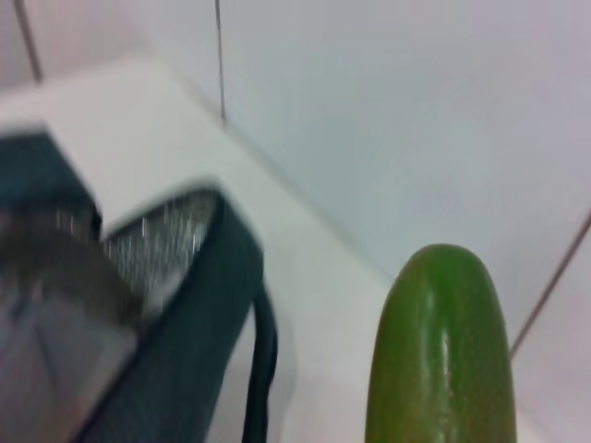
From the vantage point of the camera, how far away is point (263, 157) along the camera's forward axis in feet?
1.82

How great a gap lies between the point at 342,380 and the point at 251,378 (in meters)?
0.07

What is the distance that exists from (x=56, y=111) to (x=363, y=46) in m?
0.41

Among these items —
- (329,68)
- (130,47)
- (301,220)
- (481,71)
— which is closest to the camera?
(481,71)

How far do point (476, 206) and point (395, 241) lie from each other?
0.09 metres

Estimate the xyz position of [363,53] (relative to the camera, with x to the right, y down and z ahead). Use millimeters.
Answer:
(39, -107, 355)

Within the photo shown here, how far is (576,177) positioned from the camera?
27.9cm

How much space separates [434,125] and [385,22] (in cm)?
6.6

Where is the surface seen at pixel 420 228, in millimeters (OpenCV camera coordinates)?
(83, 4, 390)

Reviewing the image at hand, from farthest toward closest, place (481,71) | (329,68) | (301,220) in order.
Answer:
(301,220), (329,68), (481,71)

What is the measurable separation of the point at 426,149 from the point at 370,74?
0.196ft

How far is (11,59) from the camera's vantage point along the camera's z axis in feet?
3.42

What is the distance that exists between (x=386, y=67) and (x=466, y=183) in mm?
86

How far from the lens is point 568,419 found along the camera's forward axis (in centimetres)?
36.3

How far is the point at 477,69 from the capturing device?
0.966 feet

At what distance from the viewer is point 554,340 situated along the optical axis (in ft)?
1.12

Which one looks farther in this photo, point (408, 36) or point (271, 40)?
point (271, 40)

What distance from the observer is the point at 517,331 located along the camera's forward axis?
0.36 meters

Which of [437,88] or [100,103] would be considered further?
[100,103]

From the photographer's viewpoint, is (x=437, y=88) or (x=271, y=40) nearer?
(x=437, y=88)

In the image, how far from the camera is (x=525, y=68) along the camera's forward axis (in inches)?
10.74

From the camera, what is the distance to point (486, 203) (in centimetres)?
33.2

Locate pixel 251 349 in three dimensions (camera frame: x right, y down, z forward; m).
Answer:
(-0.041, 0.102, 0.452)
